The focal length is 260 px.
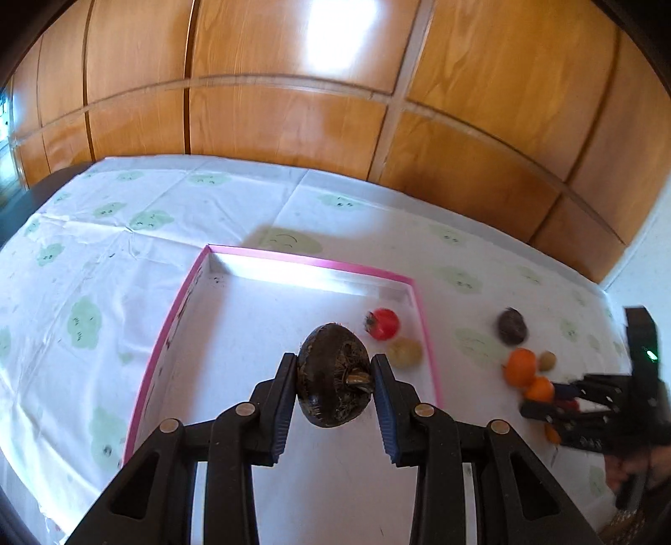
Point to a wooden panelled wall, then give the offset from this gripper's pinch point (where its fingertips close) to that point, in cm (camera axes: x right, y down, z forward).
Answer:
[294,84], offset (-6.4, -37.0, 18.2)

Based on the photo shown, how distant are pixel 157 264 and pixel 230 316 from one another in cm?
10.7

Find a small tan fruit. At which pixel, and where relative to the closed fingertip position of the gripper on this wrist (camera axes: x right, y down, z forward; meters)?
[405, 352], offset (0.053, 0.010, 0.052)

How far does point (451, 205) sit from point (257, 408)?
0.481 meters

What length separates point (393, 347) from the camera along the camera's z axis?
0.608 feet

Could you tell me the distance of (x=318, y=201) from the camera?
0.334m

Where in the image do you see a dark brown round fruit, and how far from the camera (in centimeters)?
[334,375], 10.7 centimeters

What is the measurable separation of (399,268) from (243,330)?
17.9cm

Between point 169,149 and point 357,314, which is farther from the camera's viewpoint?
point 169,149

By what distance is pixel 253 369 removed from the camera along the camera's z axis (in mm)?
168

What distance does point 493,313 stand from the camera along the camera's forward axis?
26.8 centimetres

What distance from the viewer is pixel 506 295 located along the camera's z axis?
0.981 ft

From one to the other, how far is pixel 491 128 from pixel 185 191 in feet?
1.623

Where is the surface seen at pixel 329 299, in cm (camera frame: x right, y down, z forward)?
(-0.3, 0.6, 22.4)

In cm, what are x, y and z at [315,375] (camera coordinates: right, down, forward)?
(-0.8, 3.6, 10.6)

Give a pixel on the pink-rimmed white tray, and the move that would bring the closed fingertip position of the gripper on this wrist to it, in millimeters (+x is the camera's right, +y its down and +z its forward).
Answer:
(302, 262), offset (-26, -59, 84)

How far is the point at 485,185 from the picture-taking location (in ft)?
1.272

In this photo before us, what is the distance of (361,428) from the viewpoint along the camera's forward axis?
0.512 ft

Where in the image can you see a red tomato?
[384, 324]

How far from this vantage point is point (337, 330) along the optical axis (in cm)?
11.9

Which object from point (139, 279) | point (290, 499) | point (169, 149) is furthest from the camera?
point (169, 149)

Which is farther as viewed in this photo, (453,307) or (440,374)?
(453,307)
